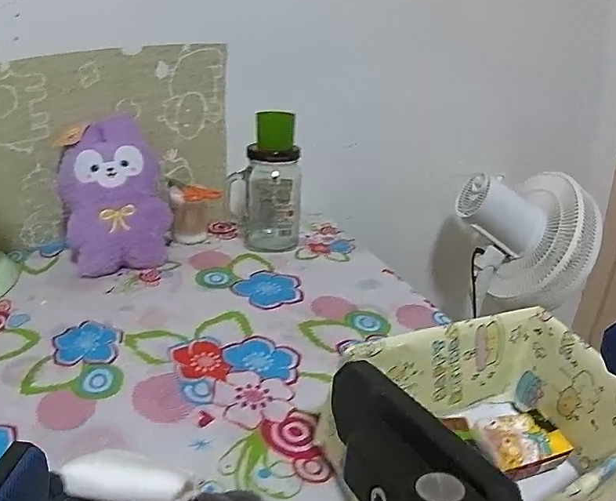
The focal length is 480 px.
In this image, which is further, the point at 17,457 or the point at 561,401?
the point at 561,401

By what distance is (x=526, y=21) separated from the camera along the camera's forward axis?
2.837 ft

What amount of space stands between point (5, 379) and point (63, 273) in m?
0.224

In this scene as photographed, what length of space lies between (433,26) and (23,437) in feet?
2.828

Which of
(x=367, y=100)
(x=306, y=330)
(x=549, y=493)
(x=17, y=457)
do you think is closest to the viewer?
(x=17, y=457)

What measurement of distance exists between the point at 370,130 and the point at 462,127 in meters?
0.216

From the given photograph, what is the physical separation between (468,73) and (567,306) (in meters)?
0.777

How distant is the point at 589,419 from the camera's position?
31.0 centimetres

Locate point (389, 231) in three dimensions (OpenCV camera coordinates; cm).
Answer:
(15.6, -3.8, 92.3)

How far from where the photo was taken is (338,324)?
507mm

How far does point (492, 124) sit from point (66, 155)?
0.794 m

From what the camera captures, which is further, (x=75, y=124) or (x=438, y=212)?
(x=438, y=212)

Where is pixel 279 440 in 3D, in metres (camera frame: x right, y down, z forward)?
(-0.020, 0.144, 0.349)

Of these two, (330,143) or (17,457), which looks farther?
(330,143)

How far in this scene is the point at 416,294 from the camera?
23.03 inches

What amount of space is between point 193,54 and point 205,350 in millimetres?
442

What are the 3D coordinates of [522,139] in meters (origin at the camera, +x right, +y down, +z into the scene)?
(0.477, -0.252, 0.978)

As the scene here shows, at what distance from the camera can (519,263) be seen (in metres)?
0.828

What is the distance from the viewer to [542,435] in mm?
318

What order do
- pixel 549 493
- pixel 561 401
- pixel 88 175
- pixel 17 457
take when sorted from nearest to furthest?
1. pixel 17 457
2. pixel 549 493
3. pixel 561 401
4. pixel 88 175

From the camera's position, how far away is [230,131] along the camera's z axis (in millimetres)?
723

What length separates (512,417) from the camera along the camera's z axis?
337 mm

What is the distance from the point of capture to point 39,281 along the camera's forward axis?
0.548 m
